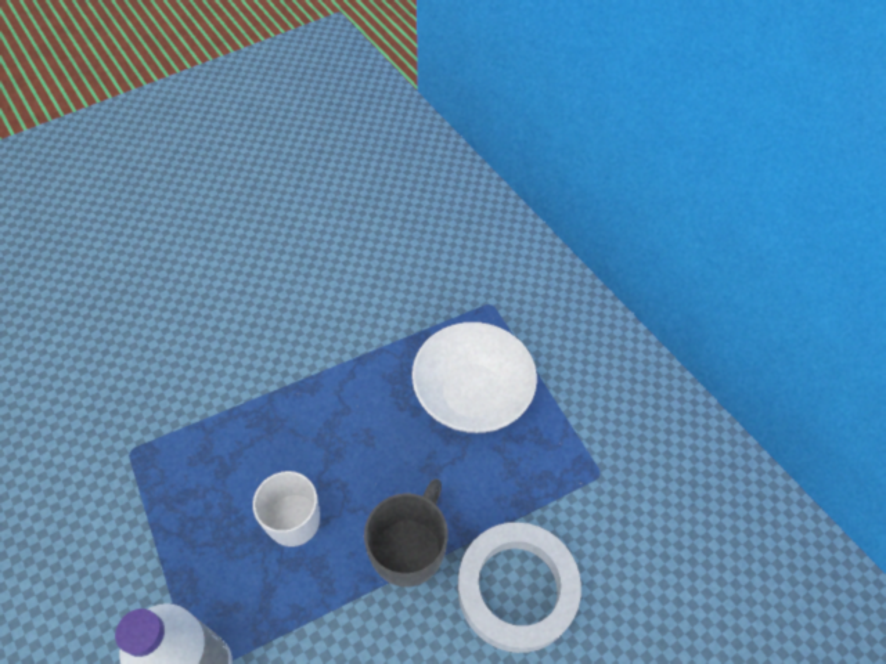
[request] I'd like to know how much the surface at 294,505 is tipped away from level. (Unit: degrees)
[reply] roughly 0°
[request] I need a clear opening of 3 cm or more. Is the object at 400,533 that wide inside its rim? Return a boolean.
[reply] true
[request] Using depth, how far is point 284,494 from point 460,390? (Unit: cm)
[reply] roughly 21 cm
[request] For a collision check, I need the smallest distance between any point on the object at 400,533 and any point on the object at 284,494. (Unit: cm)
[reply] roughly 5 cm
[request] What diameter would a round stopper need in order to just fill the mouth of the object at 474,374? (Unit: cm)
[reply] roughly 13 cm
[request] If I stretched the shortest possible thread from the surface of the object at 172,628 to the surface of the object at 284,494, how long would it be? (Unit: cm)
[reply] roughly 9 cm
